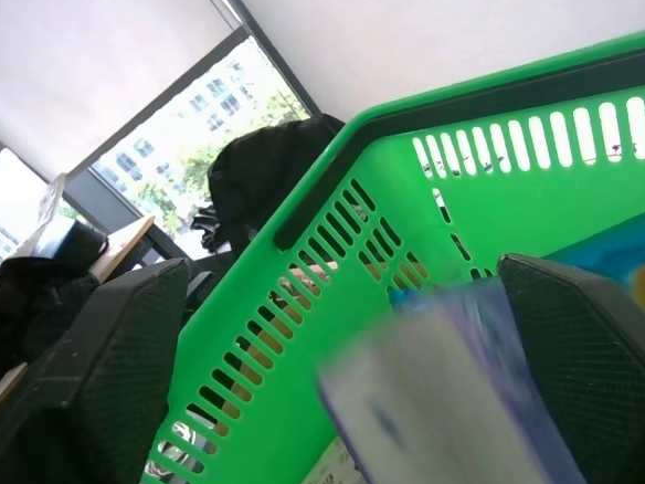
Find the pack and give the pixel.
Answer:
(454, 408)

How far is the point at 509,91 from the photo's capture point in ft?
0.79

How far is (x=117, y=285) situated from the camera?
0.08m

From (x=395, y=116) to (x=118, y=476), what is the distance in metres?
0.28

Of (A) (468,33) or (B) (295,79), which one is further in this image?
(B) (295,79)

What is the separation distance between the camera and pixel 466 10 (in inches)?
28.23

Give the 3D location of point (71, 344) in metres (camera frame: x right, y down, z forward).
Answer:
(-0.038, 0.016, 0.064)

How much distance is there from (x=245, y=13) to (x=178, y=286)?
1046 millimetres

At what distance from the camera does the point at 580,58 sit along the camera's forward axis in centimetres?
21.0

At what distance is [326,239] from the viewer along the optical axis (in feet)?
1.05

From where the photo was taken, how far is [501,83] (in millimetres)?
243

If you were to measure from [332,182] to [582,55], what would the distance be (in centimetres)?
16.7

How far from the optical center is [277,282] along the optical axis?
29.8 cm

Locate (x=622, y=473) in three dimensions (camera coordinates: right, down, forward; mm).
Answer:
(46, 36, 68)

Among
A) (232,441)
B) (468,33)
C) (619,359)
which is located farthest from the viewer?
(468,33)

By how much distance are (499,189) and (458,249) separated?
7.4 cm

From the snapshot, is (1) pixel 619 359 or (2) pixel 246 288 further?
(2) pixel 246 288

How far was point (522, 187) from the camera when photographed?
27.6cm
